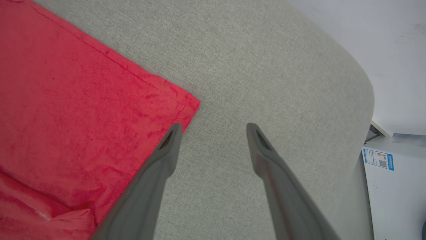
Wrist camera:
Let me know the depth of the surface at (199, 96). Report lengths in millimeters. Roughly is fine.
around 193 mm
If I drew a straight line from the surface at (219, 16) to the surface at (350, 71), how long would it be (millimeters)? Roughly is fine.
around 240 mm
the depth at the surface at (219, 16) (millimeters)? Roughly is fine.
around 203 mm
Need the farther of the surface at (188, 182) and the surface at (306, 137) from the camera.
the surface at (306, 137)
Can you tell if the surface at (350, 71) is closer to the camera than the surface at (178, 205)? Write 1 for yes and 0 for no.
0
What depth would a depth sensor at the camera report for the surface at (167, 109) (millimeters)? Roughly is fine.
around 180 mm
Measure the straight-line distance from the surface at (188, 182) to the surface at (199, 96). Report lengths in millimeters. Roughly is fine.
around 102 mm
